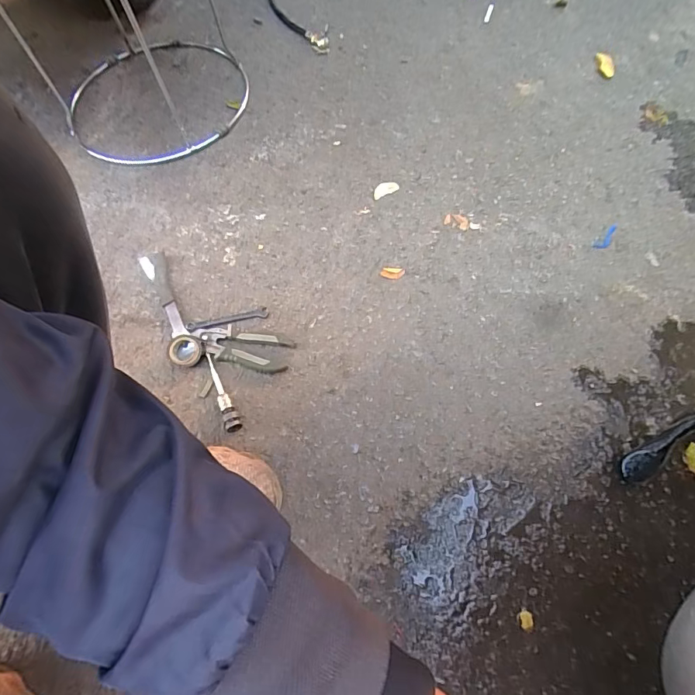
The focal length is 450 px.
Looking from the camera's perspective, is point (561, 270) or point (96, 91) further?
point (96, 91)

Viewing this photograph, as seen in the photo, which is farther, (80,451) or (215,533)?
(215,533)

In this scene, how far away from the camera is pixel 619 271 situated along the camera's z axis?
0.655 m

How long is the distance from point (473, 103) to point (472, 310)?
440 millimetres

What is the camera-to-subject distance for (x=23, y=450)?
0.531 feet

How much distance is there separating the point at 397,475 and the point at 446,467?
62mm

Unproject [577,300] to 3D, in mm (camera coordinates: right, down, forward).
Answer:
(329, -67, 639)

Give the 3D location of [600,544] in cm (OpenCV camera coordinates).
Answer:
(28.8, 22.4, 50.7)

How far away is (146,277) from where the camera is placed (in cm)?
68.6

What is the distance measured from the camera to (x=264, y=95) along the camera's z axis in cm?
84.1

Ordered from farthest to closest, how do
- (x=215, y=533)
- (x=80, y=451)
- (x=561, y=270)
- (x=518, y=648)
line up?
1. (x=561, y=270)
2. (x=518, y=648)
3. (x=215, y=533)
4. (x=80, y=451)

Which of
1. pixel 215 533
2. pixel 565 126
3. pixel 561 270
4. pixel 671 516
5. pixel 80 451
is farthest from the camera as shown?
pixel 565 126

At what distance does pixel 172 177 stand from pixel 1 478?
2.351ft

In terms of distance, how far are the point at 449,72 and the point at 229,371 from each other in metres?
0.702

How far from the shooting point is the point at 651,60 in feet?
2.737

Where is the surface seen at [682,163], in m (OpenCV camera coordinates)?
(0.552, -0.303, 0.734)

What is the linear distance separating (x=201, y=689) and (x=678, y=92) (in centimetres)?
107.4

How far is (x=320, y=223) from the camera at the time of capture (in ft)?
2.356

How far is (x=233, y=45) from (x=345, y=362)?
0.698 meters

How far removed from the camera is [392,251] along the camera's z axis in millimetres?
695

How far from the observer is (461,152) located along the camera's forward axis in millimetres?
774

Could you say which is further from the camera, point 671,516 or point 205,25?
point 205,25

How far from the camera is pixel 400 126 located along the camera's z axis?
799mm
